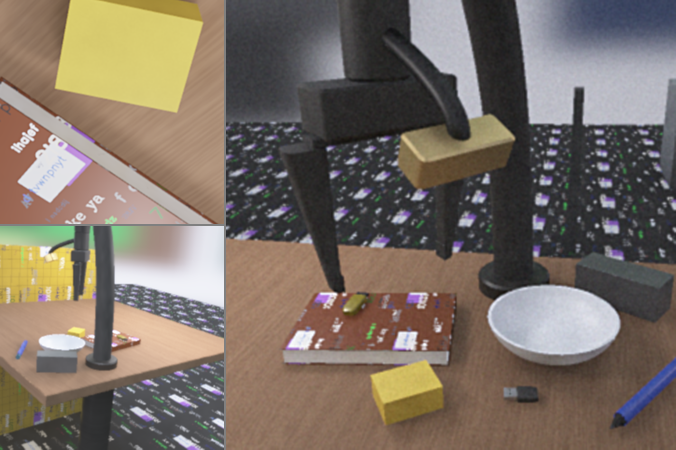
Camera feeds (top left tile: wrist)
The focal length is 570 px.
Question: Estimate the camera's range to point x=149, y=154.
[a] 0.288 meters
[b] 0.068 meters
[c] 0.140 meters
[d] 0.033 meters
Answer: a

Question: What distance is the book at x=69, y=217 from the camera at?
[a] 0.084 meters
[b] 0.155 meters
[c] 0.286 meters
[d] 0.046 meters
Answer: c

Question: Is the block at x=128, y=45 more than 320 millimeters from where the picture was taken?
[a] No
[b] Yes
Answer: a

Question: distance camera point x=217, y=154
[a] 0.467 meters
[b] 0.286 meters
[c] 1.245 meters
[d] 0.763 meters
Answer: b

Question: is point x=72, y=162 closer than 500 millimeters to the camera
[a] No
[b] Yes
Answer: b

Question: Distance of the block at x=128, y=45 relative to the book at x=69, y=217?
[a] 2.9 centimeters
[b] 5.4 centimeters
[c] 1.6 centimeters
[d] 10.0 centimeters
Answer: d

